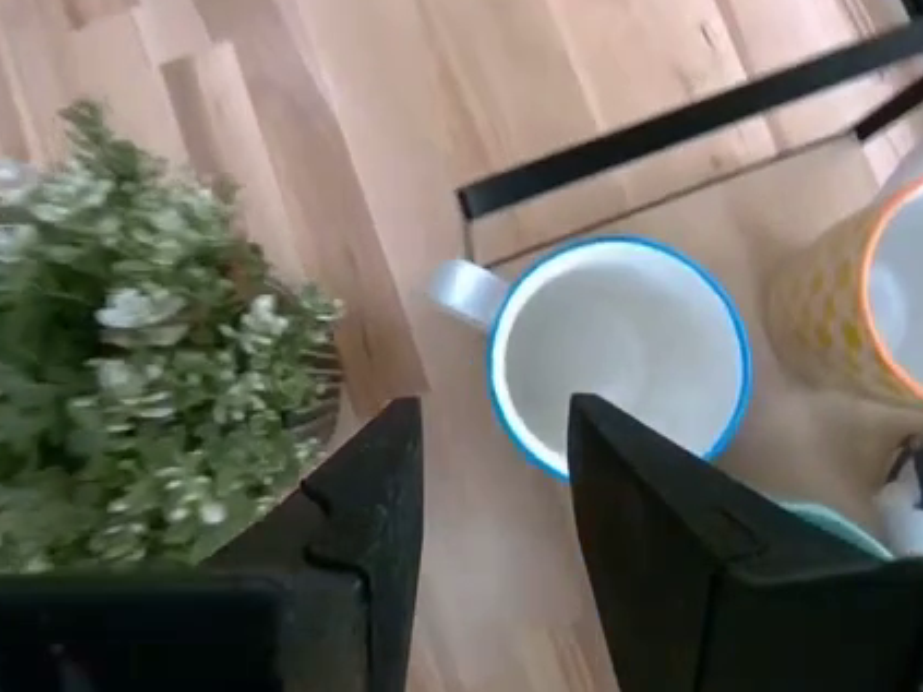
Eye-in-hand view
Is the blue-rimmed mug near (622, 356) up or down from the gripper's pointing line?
It's down.
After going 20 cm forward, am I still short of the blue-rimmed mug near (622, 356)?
No
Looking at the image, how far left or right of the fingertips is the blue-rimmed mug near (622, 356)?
55 mm to the right, approximately.
